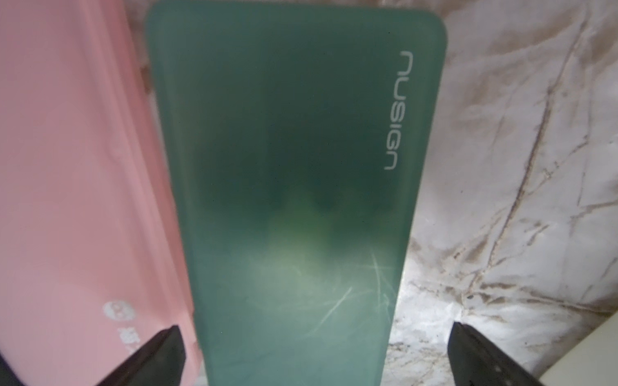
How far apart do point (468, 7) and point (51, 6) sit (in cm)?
10.9

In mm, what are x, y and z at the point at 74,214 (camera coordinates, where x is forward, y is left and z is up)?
(85, 71, -6)

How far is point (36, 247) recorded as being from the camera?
8.9 cm

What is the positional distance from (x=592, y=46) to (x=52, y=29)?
15.2cm

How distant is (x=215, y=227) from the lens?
79mm

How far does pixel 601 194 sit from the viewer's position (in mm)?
106

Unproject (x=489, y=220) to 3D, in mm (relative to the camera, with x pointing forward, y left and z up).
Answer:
(110, -74, -11)

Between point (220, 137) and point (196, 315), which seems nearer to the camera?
point (220, 137)

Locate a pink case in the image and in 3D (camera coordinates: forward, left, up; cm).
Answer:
[35, 143], at (7.6, 7.4, 1.3)

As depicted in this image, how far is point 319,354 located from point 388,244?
5.0 centimetres

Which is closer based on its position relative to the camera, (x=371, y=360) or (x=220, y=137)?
(x=220, y=137)

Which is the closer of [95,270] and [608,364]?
[95,270]

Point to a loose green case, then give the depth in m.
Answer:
(293, 143), 0.070 m

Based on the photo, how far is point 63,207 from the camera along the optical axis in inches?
3.31

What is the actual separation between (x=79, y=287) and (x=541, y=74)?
16.7cm

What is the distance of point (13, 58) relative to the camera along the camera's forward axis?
68mm

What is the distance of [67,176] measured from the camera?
0.263 feet

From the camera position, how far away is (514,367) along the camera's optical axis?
0.072m

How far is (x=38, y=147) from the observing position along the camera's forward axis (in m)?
0.077
